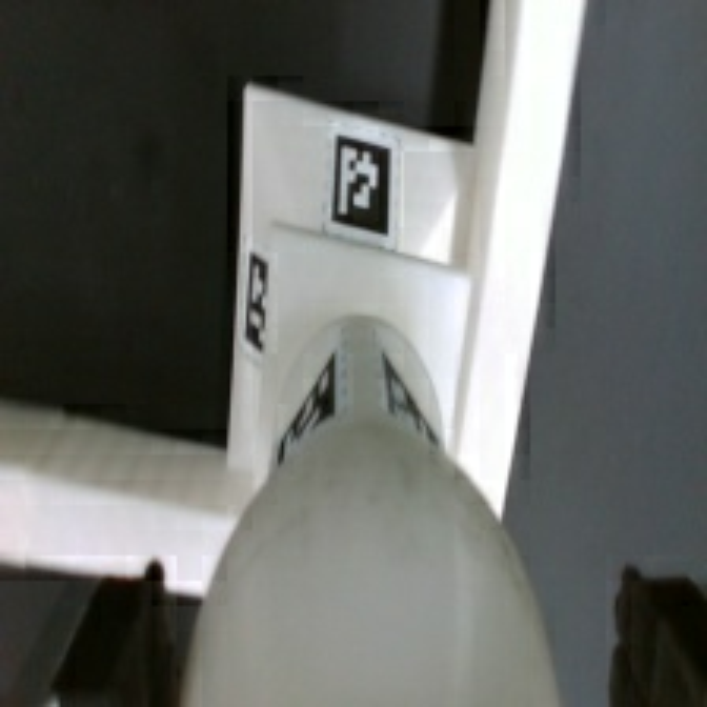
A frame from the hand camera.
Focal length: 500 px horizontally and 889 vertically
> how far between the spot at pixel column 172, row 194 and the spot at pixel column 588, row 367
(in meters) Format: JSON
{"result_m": 0.175}
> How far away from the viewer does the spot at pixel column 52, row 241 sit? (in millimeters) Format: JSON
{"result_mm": 188}
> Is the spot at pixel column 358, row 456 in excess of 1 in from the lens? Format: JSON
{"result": true}
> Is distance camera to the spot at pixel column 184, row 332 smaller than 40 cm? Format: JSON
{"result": true}
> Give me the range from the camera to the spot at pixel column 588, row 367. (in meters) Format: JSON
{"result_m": 0.214}
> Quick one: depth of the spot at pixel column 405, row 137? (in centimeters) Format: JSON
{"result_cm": 18.3}
